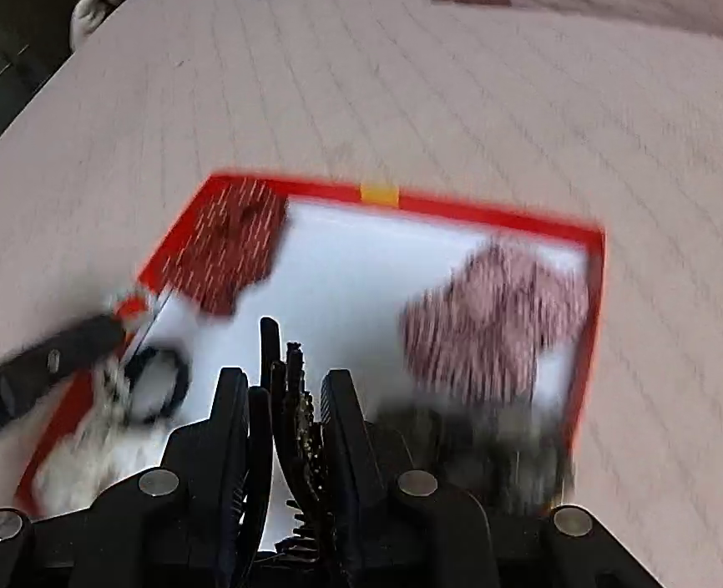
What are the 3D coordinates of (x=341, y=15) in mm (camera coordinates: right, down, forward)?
(-13, -283, 469)

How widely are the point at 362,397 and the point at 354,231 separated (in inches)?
4.21

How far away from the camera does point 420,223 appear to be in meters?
0.304

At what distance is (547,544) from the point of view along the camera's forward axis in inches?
2.75

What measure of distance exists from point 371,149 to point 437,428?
0.752 ft

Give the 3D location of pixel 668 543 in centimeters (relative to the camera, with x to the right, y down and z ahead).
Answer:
(14.7, 11.7, 18.7)

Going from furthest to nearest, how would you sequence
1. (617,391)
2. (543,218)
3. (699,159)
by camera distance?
1. (699,159)
2. (543,218)
3. (617,391)

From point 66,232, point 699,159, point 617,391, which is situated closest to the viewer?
point 617,391

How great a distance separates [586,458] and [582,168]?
18.3cm

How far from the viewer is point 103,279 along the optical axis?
1.162 ft

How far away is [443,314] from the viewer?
24.3 cm

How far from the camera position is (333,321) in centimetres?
28.4

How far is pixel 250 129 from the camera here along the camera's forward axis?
0.409m

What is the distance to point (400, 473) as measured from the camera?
84mm

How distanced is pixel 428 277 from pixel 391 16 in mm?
320

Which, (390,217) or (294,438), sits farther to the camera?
(390,217)

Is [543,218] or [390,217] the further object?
[390,217]

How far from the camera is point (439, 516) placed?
0.241 ft

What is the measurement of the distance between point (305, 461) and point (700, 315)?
0.784 feet

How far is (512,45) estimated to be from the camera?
39.3 centimetres

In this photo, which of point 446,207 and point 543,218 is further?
point 446,207

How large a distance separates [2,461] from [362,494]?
0.331 meters

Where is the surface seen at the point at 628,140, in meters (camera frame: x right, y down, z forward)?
(0.188, -0.099, 0.308)
